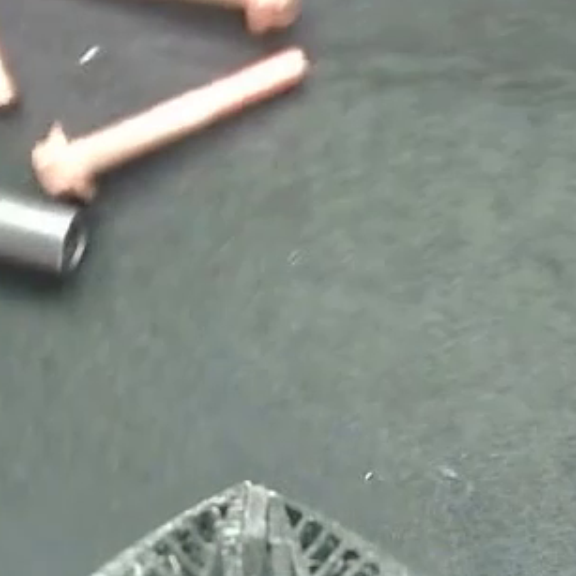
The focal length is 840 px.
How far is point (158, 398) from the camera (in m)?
0.233
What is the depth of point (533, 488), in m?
0.229
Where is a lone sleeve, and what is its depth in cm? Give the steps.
Location: (10, 229)
Edge pixels: (3, 262), (19, 196)
Size in the image = √((19 - 3)² + (262 - 196)²) = 68 px
True size ≈ 1.8 cm
Distance from the camera = focal length · true size / size in the image = 840 · 1.8 / 68 = 22.2 cm
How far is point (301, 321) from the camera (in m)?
0.230
